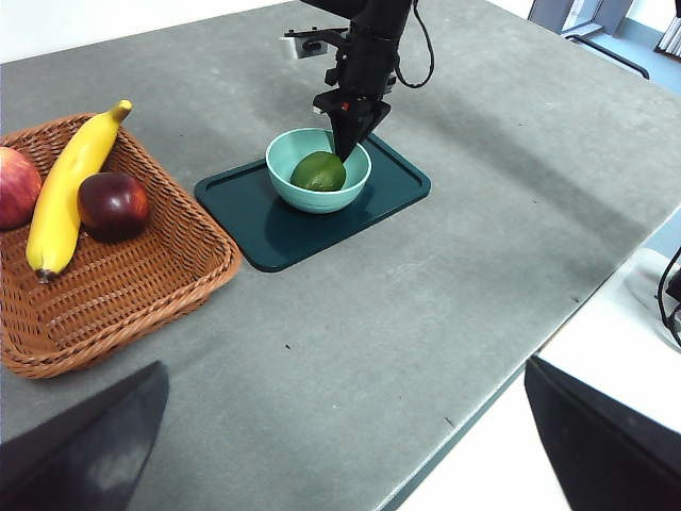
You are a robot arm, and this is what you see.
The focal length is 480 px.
Q: Is less or more of the banana found on the photo's left half than on its right half?
[a] less [b] more
A: b
Q: Would turning the camera to the right make the banana drift toward the edge of the frame?
[a] yes [b] no
A: a
